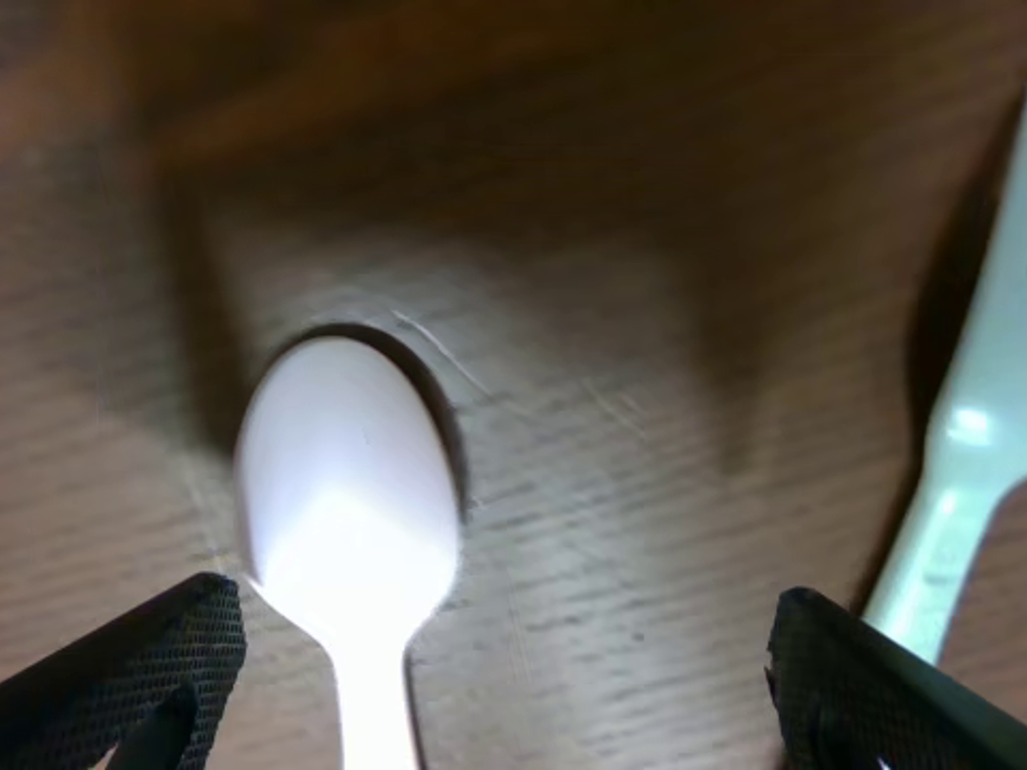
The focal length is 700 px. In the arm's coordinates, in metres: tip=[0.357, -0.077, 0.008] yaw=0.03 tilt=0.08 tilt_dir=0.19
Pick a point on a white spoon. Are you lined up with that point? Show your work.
White spoon: pixel (343, 467)
Where the gripper would land: (490, 540)
Gap right in the picture ≈ -0.020 m
Gap up in the picture ≈ 0.021 m
Picture right, in the arm's axes = (cos(yaw), sin(yaw)) = (cos(0.03), sin(0.03)) = (1.000, 0.030)
Picture up, in the arm's axes = (-sin(yaw), cos(yaw)) = (-0.030, 1.000)
Move = gap right × picture right + gap up × picture up = -0.020 × (1.000, 0.030) + 0.021 × (-0.030, 1.000) = (-0.021, 0.020) m
Target = tip + move = (0.357, -0.077) + (-0.021, 0.020) = (0.336, -0.057) m
Distance to move = √((-0.021)² + 0.020²) = 0.029 m
Lined up (within 0.02 m)? 0.029 ≥ 0.02, so no
